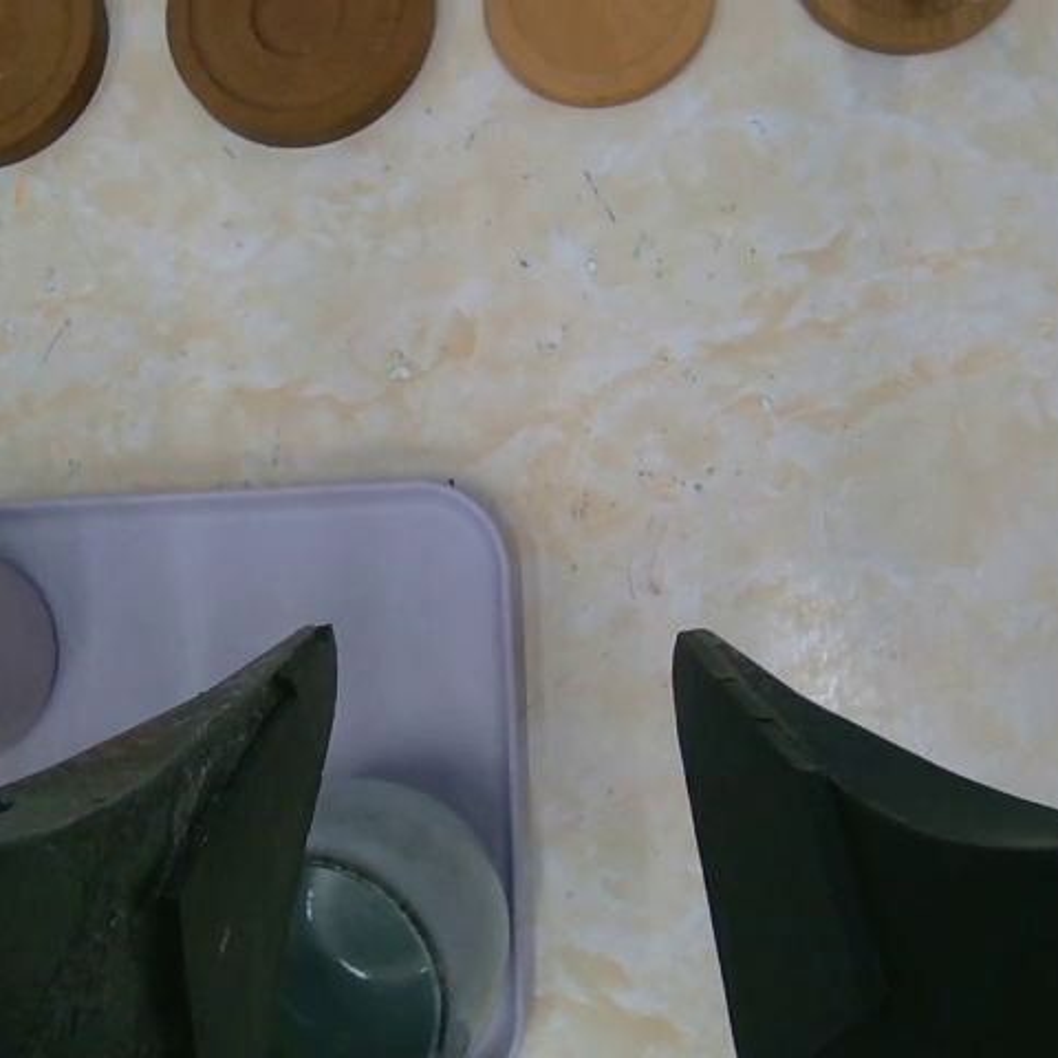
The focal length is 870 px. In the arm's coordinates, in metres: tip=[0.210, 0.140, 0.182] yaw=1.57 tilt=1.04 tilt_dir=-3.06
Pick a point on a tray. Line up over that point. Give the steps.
Tray: at (166, 589)
Spot straight below the gripper: (574, 664)
Gap right in the picture ≈ -0.157 m
Gap up in the picture ≈ 0.027 m
Picture right, in the arm's axes = (cos(yaw), sin(yaw)) = (cos(1.57), sin(1.57)) = (0.001, 1.000)
Picture up, in the arm's axes = (-sin(yaw), cos(yaw)) = (-1.000, 0.001)
Move = gap right × picture right + gap up × picture up = -0.157 × (0.001, 1.000) + 0.027 × (-1.000, 0.001) = (-0.027, -0.157) m
Target = tip + move = (0.210, 0.140) + (-0.027, -0.157) = (0.183, -0.017) m
Length of the move = √((-0.027)² + (-0.157)²) = 0.159 m
Already lined up (within 0.02 m)? 0.159 ≥ 0.02, so no
